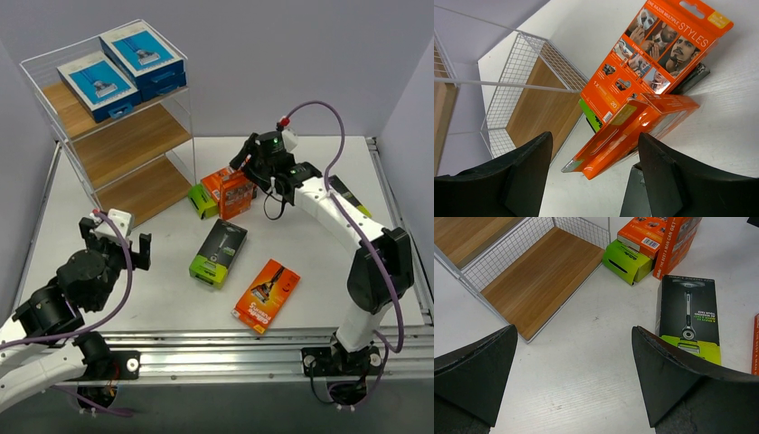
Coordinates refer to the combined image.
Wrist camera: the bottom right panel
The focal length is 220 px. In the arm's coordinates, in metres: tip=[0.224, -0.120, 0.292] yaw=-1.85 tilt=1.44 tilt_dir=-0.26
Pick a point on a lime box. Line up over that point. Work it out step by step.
Lime box: at (627, 264)
Where the gripper would land: (598, 396)
Gap right in the picture ≈ 0.072 m
Gap up in the picture ≈ 0.258 m
Picture right, in the arm's axes = (cos(yaw), sin(yaw)) = (cos(-1.85), sin(-1.85)) = (-0.276, -0.961)
Picture up, in the arm's axes = (-sin(yaw), cos(yaw)) = (0.961, -0.276)
Move = gap right × picture right + gap up × picture up = 0.072 × (-0.276, -0.961) + 0.258 × (0.961, -0.276) = (0.228, -0.140) m
Goal = tip + move = (0.224, -0.120) + (0.228, -0.140) = (0.452, -0.260) m
Distance to move = √(0.228² + (-0.140)²) = 0.268 m
Lined up before the move (within 0.02 m)? 0.268 ≥ 0.02, so no
